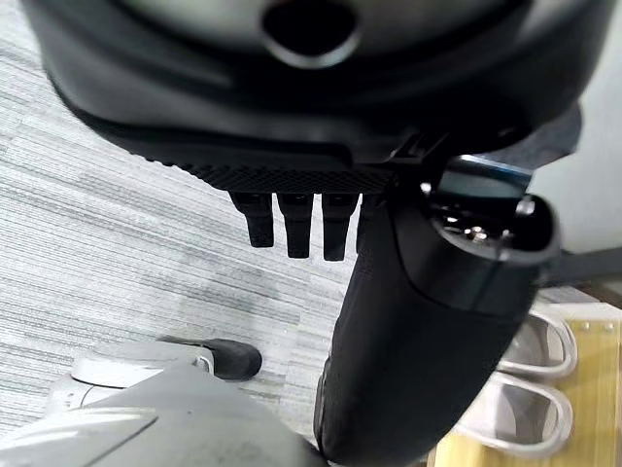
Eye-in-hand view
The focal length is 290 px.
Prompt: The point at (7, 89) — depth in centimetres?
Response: 47.9 centimeters

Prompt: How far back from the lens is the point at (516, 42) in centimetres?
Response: 4.0 centimeters

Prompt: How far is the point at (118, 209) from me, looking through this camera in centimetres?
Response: 51.5 centimeters

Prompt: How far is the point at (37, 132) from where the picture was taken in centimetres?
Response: 48.9 centimeters

